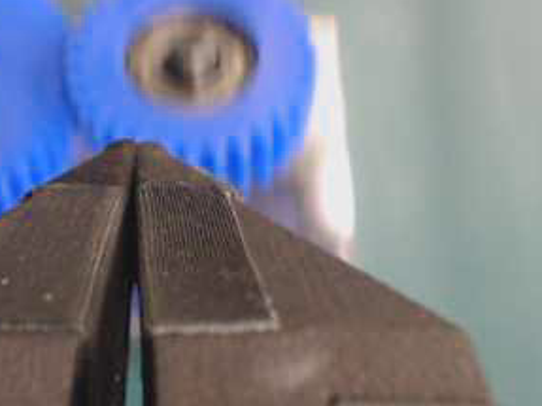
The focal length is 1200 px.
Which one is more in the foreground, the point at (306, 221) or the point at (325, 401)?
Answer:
the point at (325, 401)
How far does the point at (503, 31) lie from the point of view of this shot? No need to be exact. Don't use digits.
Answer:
thirty-eight centimetres
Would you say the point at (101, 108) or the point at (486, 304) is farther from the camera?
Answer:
the point at (486, 304)
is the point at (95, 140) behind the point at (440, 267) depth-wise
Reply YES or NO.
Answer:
NO
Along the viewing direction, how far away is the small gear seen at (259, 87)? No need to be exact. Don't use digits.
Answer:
twenty-nine centimetres
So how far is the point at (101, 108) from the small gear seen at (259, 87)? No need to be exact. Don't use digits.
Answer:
four centimetres
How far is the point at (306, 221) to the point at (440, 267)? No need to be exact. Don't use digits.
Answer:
four centimetres
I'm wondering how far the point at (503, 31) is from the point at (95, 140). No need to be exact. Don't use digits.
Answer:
sixteen centimetres
